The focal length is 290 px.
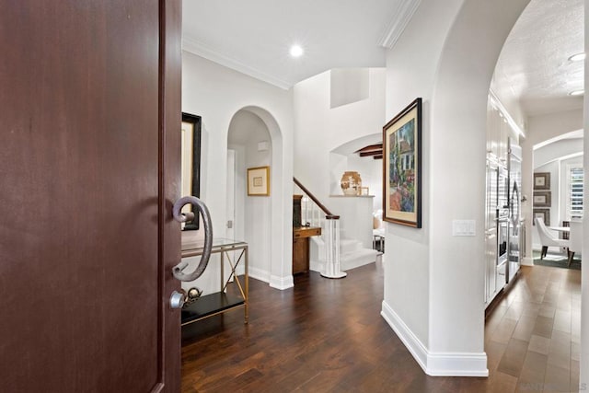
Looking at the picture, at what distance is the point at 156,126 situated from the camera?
68 cm

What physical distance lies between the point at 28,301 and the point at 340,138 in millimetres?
5380

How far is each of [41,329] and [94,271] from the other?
0.11 m

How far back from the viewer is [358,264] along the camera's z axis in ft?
17.1

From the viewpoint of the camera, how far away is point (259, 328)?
2732mm

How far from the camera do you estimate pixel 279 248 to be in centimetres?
393

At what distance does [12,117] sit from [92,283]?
0.28 m

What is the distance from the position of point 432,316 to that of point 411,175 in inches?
42.1

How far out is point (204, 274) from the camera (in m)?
3.12

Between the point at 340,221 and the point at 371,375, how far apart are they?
3.81 m

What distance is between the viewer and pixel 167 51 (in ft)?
2.37

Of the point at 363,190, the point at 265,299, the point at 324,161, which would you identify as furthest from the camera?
the point at 363,190

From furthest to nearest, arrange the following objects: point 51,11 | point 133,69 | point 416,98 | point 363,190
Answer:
point 363,190 → point 416,98 → point 133,69 → point 51,11

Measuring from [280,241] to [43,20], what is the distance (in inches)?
143

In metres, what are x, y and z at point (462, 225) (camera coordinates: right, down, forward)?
(1.20, 0.20, 2.07)

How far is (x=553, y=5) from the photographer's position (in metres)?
2.45

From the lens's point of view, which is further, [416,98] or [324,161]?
[324,161]

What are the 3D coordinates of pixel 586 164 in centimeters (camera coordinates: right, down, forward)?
(87, -10, 86)

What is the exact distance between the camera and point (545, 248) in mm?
6195

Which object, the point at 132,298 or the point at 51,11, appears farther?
the point at 132,298

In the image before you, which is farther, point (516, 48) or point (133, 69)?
point (516, 48)

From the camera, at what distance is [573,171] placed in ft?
24.0

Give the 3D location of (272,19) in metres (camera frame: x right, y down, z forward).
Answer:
(-0.19, -1.57, 2.57)
